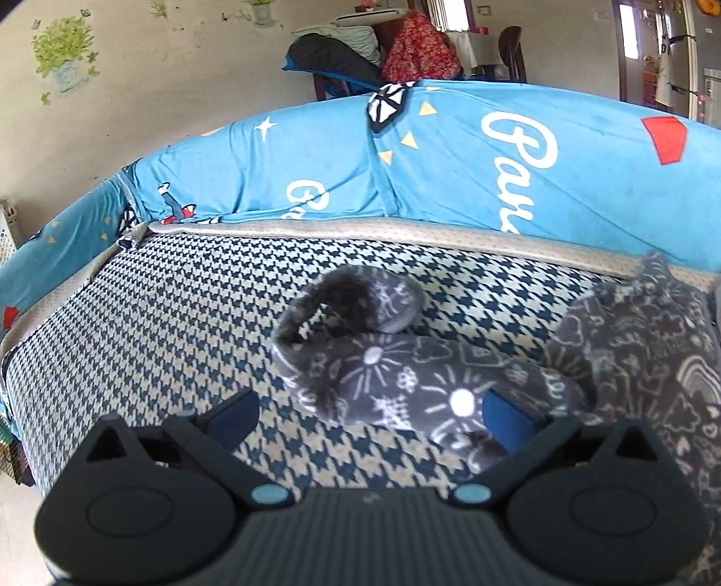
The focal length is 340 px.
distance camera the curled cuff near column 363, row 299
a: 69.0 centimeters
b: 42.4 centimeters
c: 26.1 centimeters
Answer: c: 26.1 centimeters
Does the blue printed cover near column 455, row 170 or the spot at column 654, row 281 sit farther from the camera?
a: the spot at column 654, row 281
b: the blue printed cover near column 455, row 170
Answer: b: the blue printed cover near column 455, row 170
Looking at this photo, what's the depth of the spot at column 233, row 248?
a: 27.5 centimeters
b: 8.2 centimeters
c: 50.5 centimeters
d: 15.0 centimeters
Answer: c: 50.5 centimeters
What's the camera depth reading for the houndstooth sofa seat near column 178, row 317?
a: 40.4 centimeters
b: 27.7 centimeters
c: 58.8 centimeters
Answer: a: 40.4 centimeters
